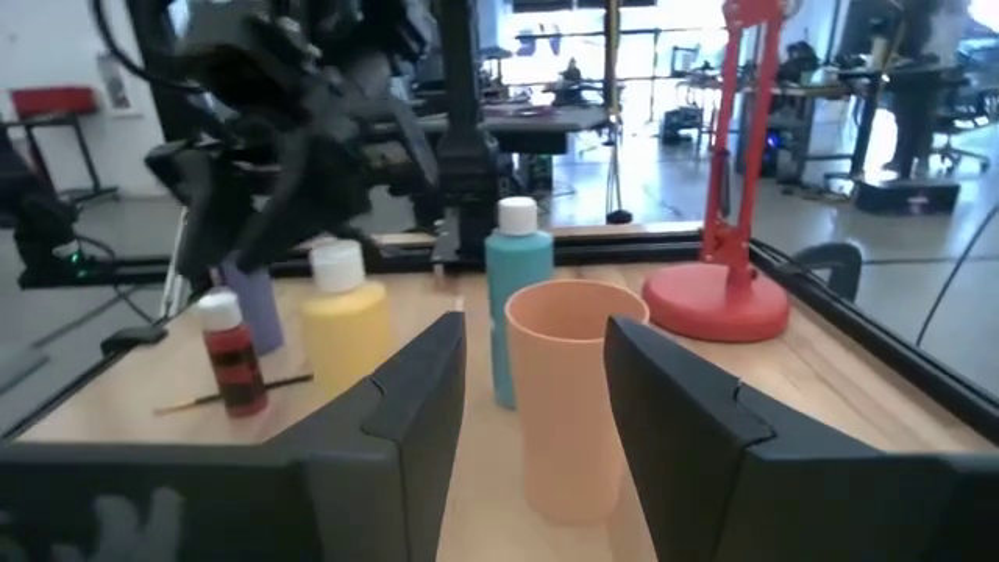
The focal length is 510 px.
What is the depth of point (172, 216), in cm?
411.1
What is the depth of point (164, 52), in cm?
58.2
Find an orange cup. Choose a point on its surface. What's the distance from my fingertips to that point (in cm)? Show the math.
Where the fingertips would meet: at (544, 369), depth ≈ 10.9 cm
Orange cup: at (570, 389), depth ≈ 25.4 cm
Ahead = object depth - fingertip depth = 25.4 - 10.9 = 14.5 cm
Right of the fingertips ≈ 2.7 cm
Down from the fingertips ≈ 3.5 cm
Total distance = sqrt(ahead^2 + right^2 + down^2) = sqrt(14.5^2 + 2.7^2 + 3.5^2) = 15.2 cm
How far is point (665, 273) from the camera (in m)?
0.58
